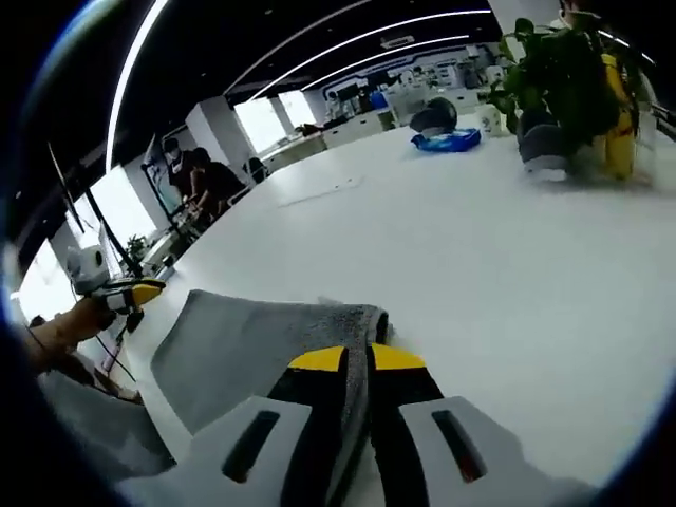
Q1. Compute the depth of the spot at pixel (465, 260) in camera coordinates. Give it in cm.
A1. Somewhere near 19.7 cm.

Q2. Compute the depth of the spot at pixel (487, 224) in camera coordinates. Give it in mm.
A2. Looks like 220 mm.

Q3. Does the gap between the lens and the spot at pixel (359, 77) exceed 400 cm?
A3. Yes

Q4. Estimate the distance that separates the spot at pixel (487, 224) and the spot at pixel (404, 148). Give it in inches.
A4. Around 17.2 in, point to point.

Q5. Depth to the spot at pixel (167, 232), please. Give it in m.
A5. 2.047 m, roughly.

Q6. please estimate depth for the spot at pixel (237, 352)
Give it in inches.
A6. Depth: 7.7 in.

